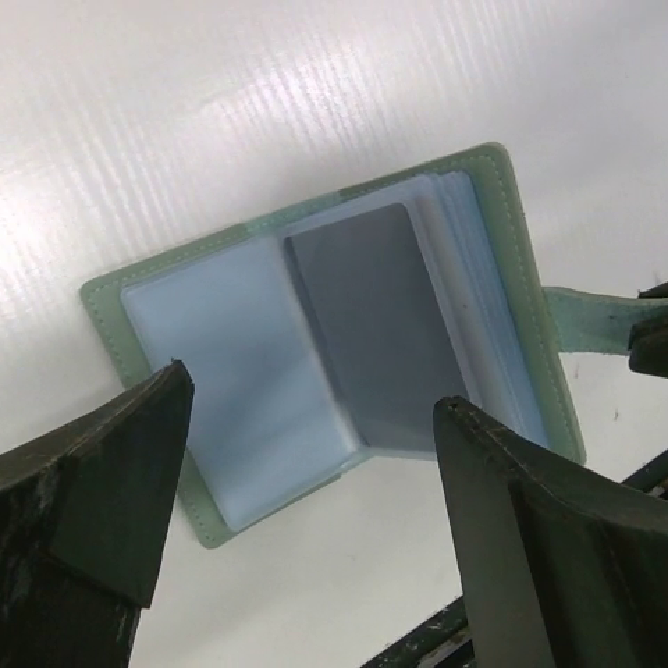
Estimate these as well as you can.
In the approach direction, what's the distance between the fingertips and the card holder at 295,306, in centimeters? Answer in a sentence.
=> The card holder at 295,306 lies ahead of the gripper tips, along the gripper axis, by 5.6 centimeters.
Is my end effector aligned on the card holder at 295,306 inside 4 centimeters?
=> Yes.
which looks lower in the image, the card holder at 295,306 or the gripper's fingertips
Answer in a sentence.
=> The gripper's fingertips are lower in the image.
